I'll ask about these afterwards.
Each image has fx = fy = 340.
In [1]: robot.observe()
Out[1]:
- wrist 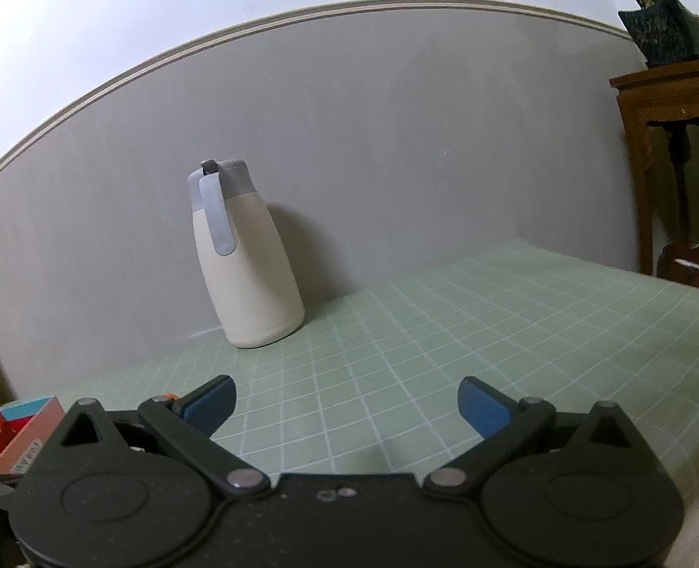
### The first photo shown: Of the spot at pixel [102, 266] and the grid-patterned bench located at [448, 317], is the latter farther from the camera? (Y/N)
N

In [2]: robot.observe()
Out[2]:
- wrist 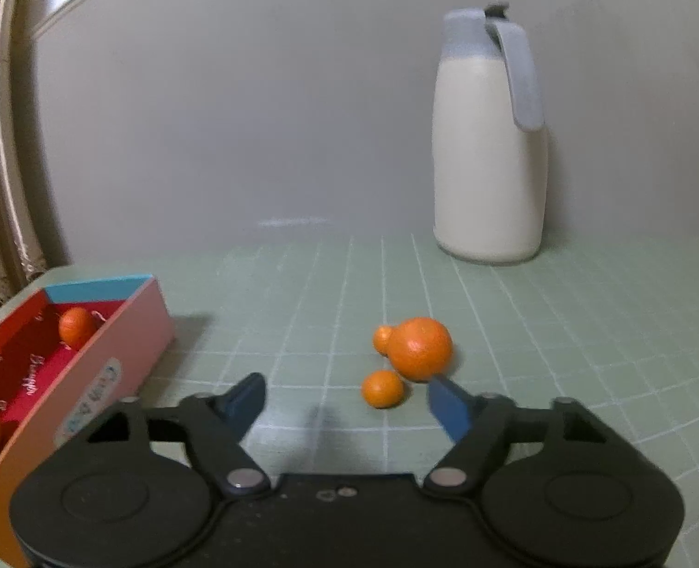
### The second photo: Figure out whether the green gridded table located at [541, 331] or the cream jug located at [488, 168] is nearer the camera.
The green gridded table is closer.

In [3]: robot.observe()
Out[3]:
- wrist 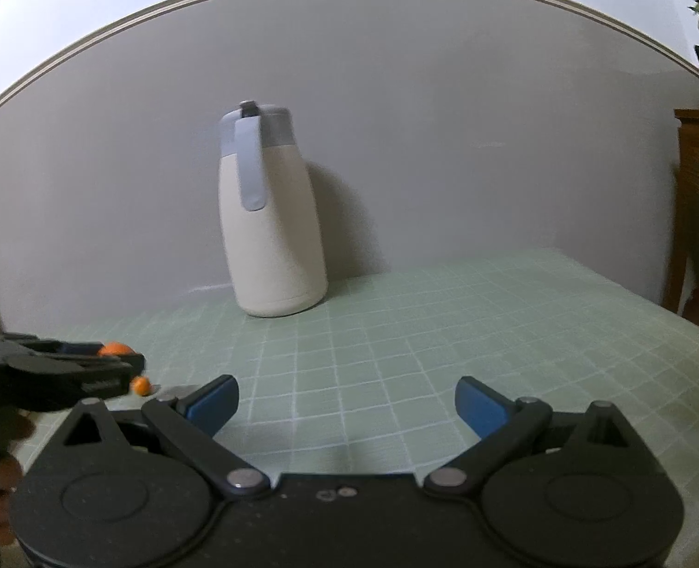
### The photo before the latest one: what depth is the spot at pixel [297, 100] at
The depth is 40.8 centimetres.

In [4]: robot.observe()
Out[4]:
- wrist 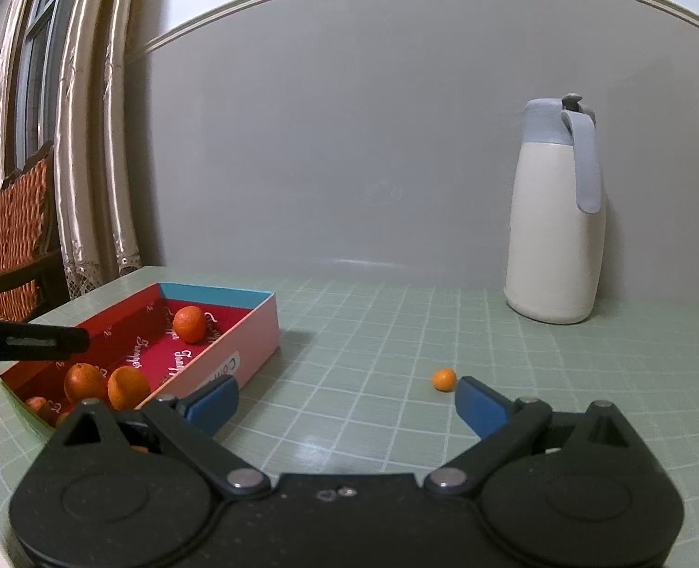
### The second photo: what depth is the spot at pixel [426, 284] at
Somewhere near 31.6 centimetres.

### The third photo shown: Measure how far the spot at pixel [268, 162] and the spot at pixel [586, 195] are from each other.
I'd say 59.2 centimetres.

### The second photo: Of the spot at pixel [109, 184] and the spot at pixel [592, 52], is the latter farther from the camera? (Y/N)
N

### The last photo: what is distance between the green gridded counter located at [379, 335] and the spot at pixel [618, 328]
I'd say 31.2 centimetres.

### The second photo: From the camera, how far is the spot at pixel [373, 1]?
33.6 centimetres or so.

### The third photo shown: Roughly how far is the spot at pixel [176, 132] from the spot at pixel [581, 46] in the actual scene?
~79.8 centimetres

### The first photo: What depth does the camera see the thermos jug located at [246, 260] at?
About 44.6 centimetres.

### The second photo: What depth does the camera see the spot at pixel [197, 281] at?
Around 37.1 centimetres.

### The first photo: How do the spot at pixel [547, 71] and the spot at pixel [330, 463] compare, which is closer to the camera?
Should be the spot at pixel [330, 463].

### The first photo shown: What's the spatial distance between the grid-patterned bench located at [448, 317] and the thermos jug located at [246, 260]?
Looks like 26.9 centimetres.

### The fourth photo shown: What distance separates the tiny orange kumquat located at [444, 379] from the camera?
26.5 centimetres or so.

